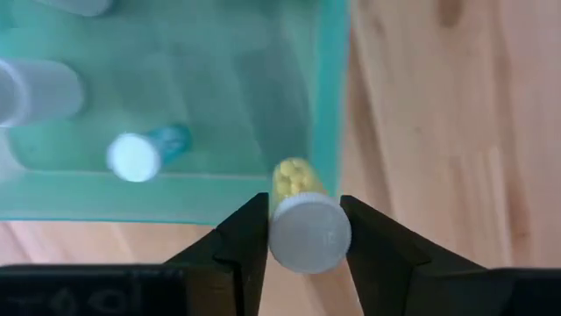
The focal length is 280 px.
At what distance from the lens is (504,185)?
0.737 feet

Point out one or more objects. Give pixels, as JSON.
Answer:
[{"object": "clear pill bottle", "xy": [294, 179]}]

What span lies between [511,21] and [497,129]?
76 millimetres

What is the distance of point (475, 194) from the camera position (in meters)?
0.226

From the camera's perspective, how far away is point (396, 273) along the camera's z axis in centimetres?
6.2

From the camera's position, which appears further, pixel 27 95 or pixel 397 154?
pixel 397 154

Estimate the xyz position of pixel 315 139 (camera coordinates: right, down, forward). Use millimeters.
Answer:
(25, -16, 216)

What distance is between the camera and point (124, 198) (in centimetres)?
22.9

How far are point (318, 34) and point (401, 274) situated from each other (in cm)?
17.8

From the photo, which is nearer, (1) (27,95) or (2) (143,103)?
(1) (27,95)

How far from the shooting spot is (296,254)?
0.087 metres

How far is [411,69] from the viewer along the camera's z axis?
0.671ft

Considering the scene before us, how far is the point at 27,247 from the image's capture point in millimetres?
242

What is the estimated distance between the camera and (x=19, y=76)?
0.156m

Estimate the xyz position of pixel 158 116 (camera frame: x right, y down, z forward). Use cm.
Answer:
(-9.4, -3.3, 21.4)

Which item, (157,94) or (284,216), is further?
(157,94)

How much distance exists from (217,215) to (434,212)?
177mm

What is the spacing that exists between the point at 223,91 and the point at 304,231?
0.151m
